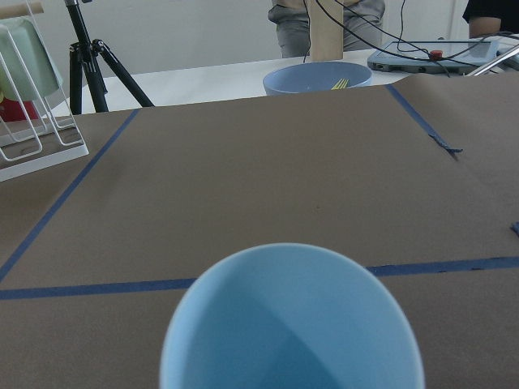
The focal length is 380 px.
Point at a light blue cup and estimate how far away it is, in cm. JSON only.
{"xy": [281, 315], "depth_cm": 17.4}
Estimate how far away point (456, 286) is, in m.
0.242
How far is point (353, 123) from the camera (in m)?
0.473
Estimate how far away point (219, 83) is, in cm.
105.4
